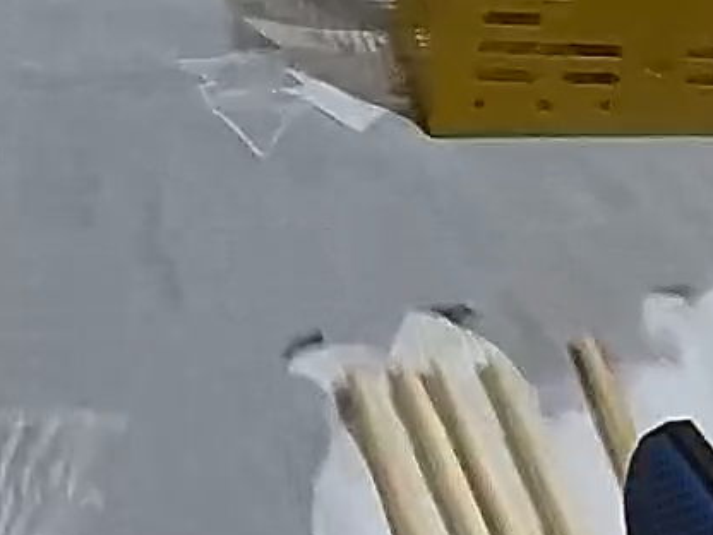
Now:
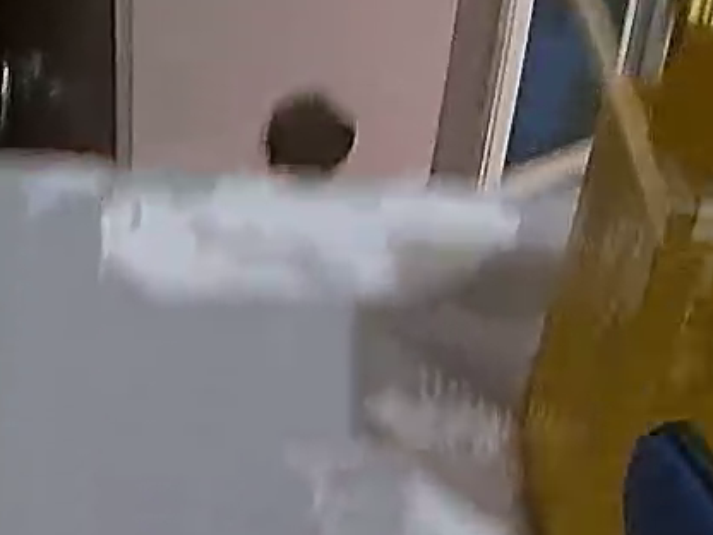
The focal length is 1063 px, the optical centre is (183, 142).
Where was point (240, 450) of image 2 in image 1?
[129, 63]
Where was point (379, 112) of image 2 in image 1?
out of view
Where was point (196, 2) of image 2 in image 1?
out of view
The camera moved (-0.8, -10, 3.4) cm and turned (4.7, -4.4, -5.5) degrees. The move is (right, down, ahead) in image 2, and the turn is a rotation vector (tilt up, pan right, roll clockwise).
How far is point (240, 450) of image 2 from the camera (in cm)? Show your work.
In image 1: (129, 63)
Lens distortion: too large to triangulate
Estimated depth ≈ 34.4 cm
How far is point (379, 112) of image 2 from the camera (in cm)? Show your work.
In image 1: out of view, so can't triangulate
Estimated depth ≈ 147.6 cm
